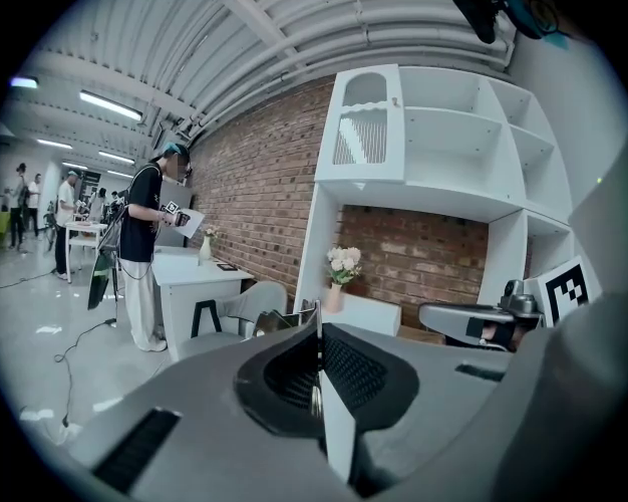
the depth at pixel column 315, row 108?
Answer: 91.7 centimetres.
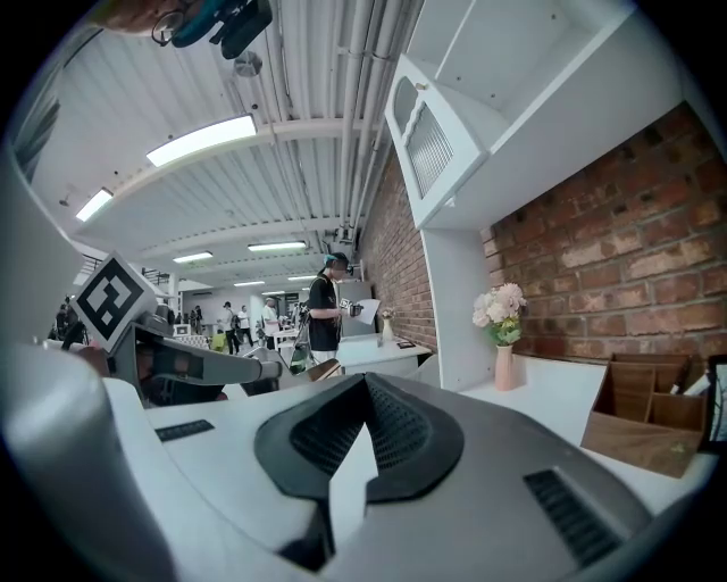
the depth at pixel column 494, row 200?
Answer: 34.6 centimetres.
